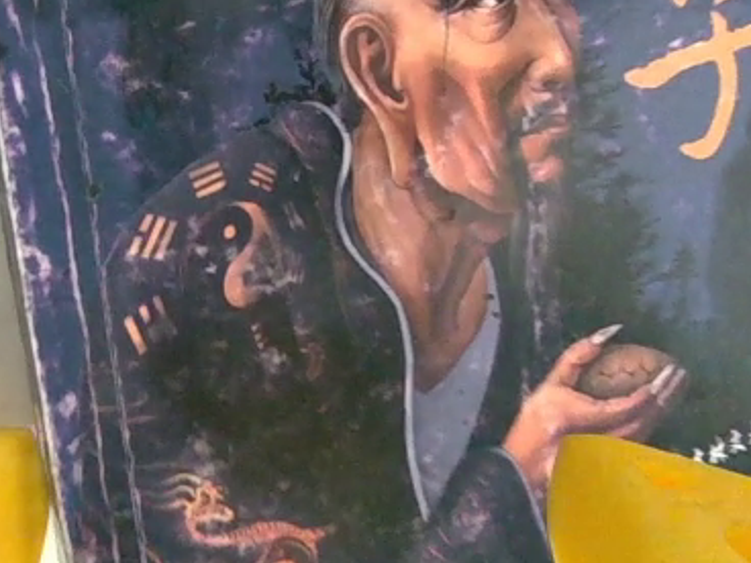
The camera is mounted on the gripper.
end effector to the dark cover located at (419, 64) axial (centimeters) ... 3
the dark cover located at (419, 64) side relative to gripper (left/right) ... right
